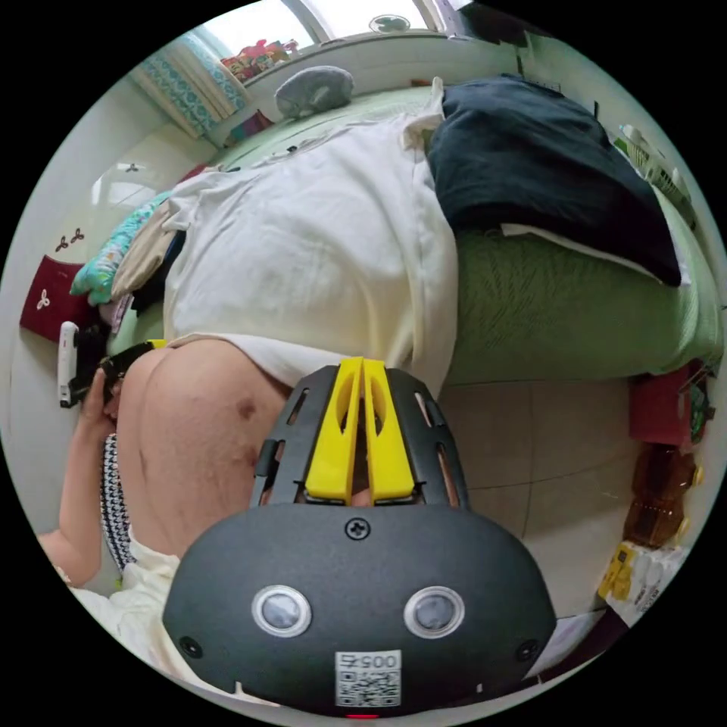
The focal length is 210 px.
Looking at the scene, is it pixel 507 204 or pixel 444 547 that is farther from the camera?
pixel 507 204

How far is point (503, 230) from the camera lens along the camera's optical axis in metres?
0.140

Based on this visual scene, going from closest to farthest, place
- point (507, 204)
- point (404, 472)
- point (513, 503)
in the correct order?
point (404, 472)
point (507, 204)
point (513, 503)

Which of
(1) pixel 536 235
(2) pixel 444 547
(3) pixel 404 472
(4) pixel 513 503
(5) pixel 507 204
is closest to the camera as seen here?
(2) pixel 444 547

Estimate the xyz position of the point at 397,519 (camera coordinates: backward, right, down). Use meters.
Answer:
(-0.046, 0.009, 0.039)

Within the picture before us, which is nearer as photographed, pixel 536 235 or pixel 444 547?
pixel 444 547

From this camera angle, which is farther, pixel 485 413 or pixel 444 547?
pixel 485 413

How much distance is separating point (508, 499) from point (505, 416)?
0.286 m

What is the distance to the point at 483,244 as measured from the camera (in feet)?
0.521

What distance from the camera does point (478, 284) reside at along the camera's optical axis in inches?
6.66

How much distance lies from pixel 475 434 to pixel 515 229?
64.5 centimetres

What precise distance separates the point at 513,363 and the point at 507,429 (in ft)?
1.780

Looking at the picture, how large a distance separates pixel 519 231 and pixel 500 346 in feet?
0.372

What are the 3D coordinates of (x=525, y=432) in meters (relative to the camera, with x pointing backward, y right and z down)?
(-0.569, 0.539, 0.214)

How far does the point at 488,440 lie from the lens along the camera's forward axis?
608 mm

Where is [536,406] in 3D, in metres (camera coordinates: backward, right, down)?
(-0.577, 0.587, 0.131)

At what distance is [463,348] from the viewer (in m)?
0.208

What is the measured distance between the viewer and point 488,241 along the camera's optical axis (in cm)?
15.6

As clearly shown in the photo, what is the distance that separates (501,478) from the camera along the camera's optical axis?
1.832ft

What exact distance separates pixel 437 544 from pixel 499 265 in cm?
20.9

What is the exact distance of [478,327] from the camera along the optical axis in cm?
18.7

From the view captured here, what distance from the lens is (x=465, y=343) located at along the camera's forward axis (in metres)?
0.202

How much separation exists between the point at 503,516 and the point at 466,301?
0.751 metres
